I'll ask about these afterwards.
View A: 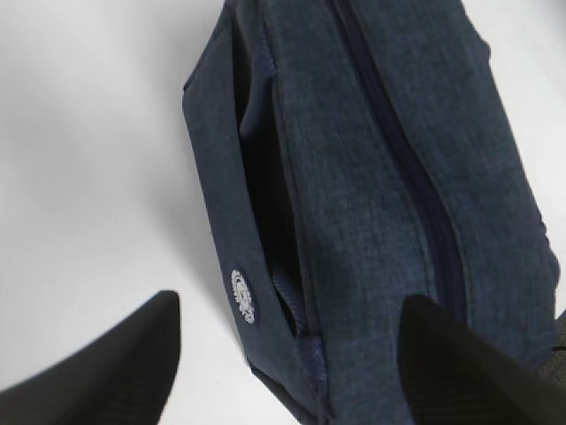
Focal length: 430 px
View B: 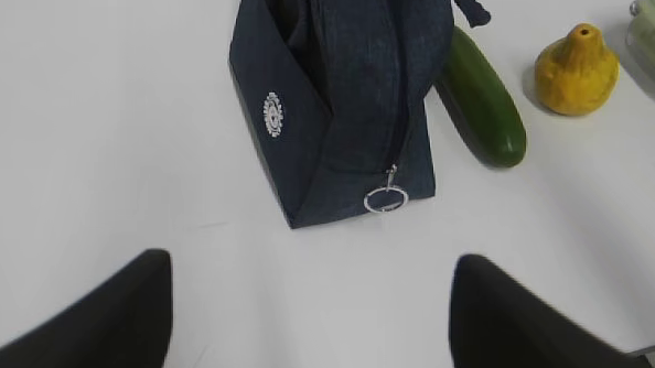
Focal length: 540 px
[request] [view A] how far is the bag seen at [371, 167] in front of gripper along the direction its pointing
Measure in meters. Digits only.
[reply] 0.033
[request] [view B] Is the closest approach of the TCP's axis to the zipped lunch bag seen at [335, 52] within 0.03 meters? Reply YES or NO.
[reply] YES
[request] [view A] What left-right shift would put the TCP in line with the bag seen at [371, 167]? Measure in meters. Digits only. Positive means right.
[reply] +0.025
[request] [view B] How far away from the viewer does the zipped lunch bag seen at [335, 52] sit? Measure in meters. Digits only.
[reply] 0.294
